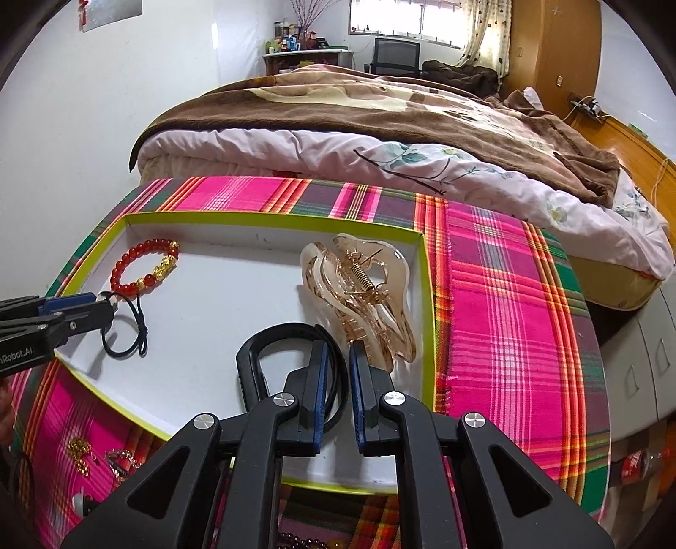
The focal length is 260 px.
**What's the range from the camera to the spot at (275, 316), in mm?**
159 mm.

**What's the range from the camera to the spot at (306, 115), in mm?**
572 mm.

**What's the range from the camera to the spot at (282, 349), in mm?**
145 mm.

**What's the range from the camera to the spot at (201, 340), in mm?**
147 mm.

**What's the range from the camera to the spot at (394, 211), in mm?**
233 mm.

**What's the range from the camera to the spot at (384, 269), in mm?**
127 mm.

